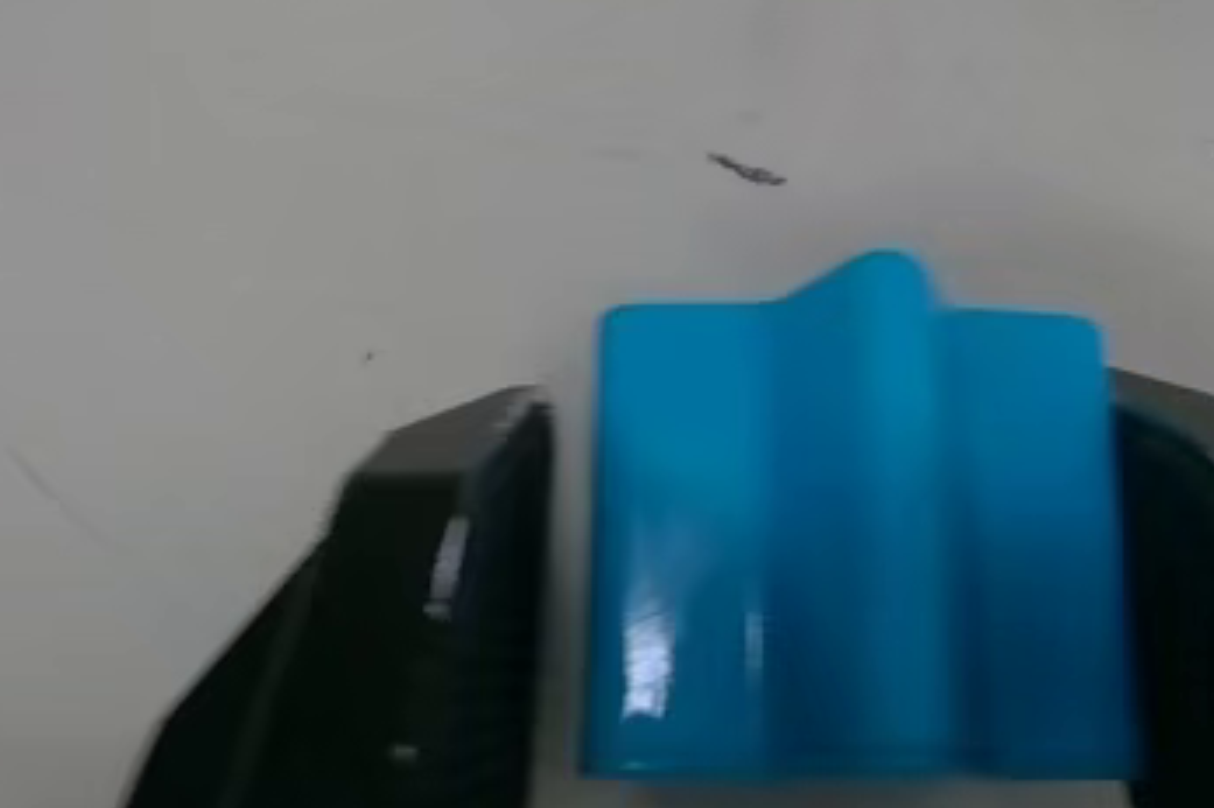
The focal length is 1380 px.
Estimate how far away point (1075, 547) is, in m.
0.085
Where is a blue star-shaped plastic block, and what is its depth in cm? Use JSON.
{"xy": [848, 536], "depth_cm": 7.9}
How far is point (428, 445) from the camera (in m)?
0.088
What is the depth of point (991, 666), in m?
0.081
